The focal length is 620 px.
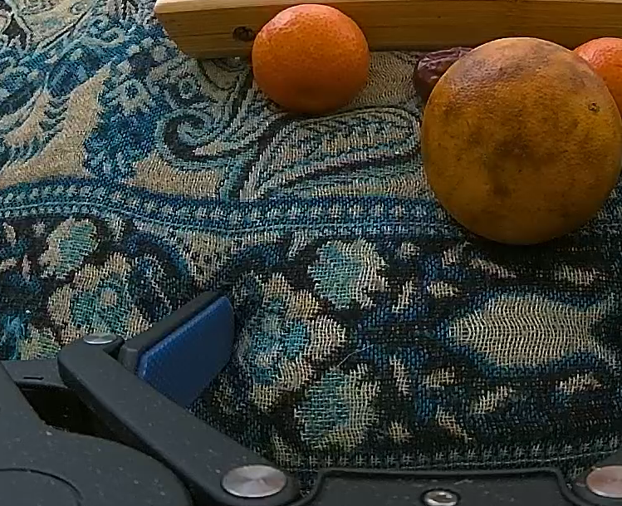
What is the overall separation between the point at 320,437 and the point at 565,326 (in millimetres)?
62

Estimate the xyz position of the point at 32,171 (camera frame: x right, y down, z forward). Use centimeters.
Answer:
(-9.5, -2.3, 19.3)

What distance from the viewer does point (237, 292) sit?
0.514ft

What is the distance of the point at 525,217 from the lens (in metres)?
0.136

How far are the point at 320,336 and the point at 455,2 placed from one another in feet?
0.365

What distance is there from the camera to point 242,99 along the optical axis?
19.9cm

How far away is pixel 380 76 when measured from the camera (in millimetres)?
192

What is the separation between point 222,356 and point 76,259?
0.194 feet

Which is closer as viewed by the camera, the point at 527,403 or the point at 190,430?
the point at 190,430

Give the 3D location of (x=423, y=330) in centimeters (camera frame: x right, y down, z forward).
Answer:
(2.6, 1.8, 14.2)

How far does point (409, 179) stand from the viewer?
0.168 meters

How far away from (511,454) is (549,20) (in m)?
0.135

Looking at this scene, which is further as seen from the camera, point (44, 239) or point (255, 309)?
point (44, 239)

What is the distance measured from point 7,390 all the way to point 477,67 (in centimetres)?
11.7

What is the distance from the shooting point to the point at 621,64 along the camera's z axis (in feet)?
0.477

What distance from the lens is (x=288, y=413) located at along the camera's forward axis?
13.9 cm

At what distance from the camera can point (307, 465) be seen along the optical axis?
0.437ft

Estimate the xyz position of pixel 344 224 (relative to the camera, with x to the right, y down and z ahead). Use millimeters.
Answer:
(9, -7, 162)

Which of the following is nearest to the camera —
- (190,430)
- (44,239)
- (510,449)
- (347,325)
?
(190,430)

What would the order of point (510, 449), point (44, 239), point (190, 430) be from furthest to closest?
point (44, 239) → point (510, 449) → point (190, 430)

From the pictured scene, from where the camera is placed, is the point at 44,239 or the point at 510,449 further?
the point at 44,239

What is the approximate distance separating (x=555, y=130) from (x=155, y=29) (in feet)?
0.528

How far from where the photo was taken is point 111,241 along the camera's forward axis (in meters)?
0.171
